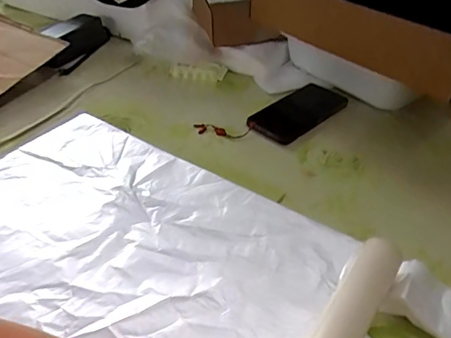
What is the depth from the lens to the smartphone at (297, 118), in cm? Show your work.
Edges: (247, 124), (347, 99)
Physical size parallel to the image plane: about 15.7 cm
Size in pixels = sqrt((347 - 247)^2 + (124 - 99)^2) = 103 px
Focal length: about 450 px
Depth = focal length * physical size / size in pixels = 450 * 15.7 / 103 = 68.6 cm
